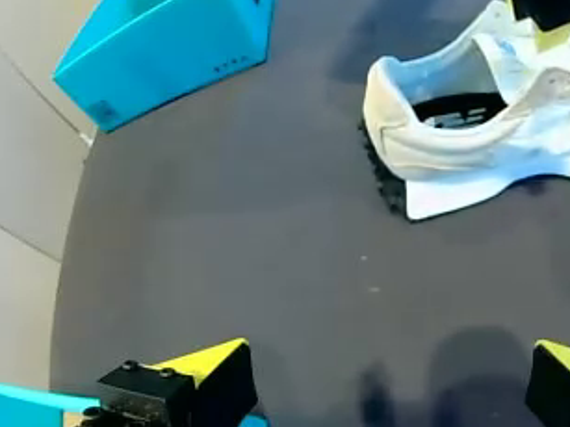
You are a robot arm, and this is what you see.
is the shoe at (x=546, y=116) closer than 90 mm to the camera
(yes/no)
No
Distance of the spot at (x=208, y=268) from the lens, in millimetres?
370 mm
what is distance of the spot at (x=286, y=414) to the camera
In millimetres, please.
274 mm
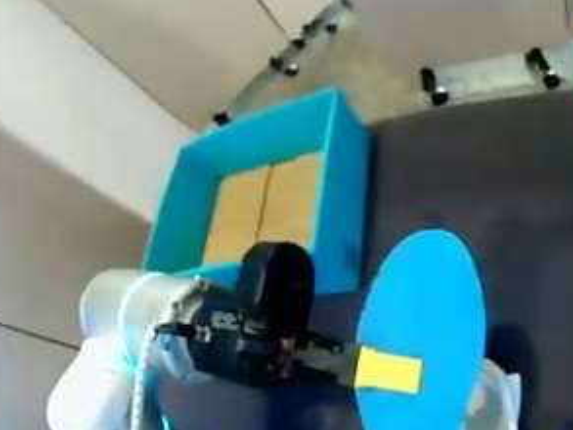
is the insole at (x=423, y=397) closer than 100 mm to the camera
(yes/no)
No
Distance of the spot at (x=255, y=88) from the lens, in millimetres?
2648 mm
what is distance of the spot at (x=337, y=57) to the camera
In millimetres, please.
2351 mm
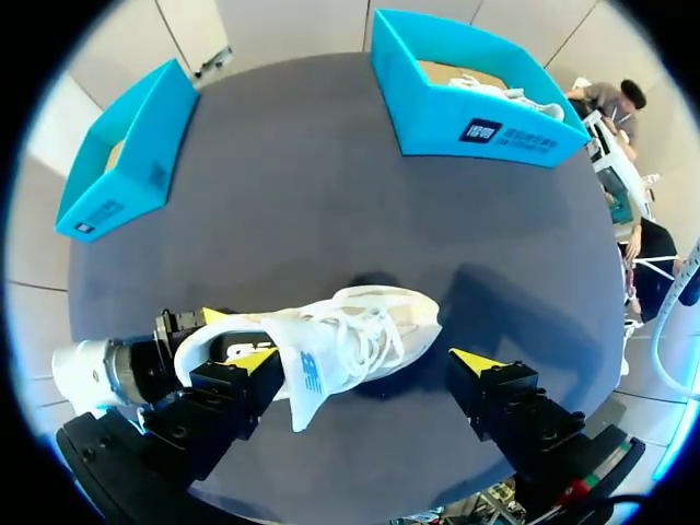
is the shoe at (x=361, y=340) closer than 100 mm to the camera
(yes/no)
No
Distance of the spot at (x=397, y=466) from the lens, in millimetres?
255 mm
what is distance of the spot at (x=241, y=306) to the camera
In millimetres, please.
271 mm
